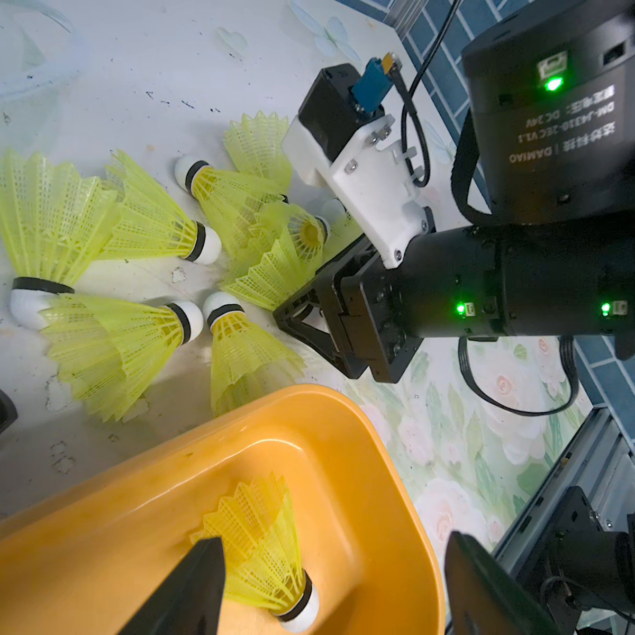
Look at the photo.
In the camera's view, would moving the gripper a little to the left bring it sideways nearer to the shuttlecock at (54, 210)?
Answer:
yes
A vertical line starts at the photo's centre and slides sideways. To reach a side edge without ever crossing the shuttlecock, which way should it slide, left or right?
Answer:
right
